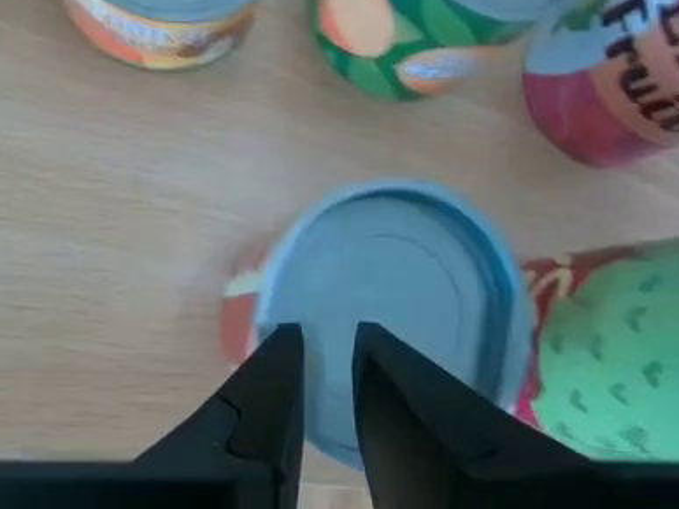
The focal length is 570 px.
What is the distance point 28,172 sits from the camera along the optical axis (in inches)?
5.89

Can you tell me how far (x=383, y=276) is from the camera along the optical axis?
12.3 centimetres

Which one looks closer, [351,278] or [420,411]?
[420,411]

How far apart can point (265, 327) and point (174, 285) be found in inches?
2.46

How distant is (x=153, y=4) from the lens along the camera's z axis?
0.135 metres

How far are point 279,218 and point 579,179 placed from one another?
11.9cm

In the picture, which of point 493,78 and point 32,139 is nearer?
point 32,139

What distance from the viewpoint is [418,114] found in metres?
0.200

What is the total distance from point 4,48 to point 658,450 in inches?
7.77

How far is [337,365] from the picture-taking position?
0.381 feet

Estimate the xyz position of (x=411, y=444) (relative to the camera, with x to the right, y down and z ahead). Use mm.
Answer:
(9, 24, 72)

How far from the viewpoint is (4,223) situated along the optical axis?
14.6 cm

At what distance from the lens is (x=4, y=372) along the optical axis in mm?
143

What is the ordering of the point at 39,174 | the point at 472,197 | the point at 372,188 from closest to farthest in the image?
1. the point at 372,188
2. the point at 39,174
3. the point at 472,197

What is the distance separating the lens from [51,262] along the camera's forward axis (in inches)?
5.91

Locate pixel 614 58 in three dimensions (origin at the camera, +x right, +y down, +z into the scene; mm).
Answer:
(82, -59, 181)

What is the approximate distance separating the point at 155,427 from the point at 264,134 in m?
0.095

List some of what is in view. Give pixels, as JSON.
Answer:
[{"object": "green can", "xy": [636, 364]}]
